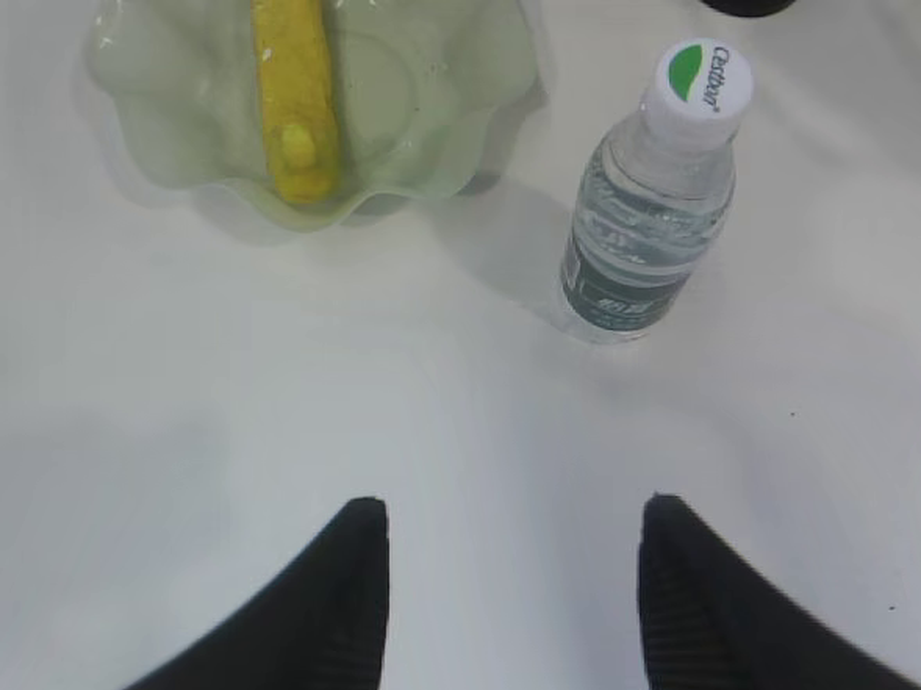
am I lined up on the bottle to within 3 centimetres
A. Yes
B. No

B

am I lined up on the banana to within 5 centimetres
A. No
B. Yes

A

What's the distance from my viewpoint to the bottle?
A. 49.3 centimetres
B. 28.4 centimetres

B

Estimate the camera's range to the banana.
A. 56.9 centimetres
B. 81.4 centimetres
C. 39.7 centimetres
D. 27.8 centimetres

C

